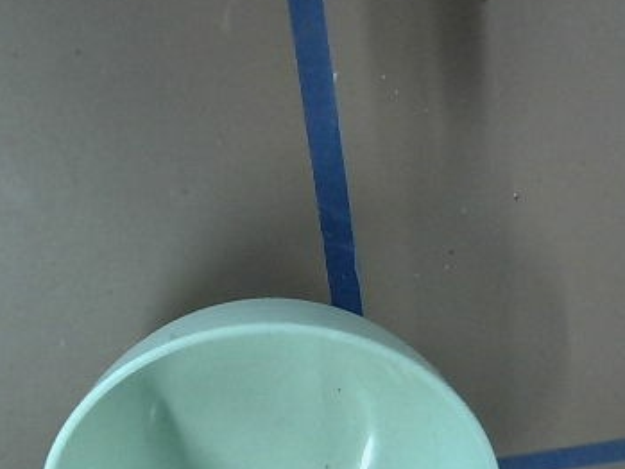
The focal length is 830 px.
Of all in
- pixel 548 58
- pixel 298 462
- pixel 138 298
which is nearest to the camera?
pixel 548 58

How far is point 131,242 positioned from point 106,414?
0.054 metres

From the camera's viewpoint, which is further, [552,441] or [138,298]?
[552,441]

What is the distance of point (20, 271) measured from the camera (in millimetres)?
262

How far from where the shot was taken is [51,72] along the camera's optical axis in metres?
0.240

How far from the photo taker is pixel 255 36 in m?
0.240

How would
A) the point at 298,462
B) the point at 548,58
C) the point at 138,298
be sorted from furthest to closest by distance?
the point at 298,462 > the point at 138,298 > the point at 548,58

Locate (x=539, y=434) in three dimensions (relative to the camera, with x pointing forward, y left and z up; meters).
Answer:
(0.297, -0.080, -0.071)

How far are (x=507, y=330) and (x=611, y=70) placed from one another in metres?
0.089

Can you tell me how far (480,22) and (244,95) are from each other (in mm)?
71

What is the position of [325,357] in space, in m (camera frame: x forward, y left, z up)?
(0.275, -0.004, -0.041)

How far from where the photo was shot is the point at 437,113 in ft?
0.827

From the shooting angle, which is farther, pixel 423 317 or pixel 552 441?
pixel 552 441

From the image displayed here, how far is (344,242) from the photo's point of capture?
0.871ft

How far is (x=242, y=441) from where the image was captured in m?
0.287

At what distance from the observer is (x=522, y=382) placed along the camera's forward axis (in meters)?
0.289

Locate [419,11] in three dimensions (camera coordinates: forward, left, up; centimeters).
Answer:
(24.0, -3.0, 6.3)

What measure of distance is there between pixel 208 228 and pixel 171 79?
0.156 feet

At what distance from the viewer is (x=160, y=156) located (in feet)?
0.824

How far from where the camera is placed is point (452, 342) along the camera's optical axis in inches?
11.09

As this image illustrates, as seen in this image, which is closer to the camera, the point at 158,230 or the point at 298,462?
the point at 158,230

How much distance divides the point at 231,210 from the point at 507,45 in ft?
0.312

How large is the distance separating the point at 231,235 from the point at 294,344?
0.042 m
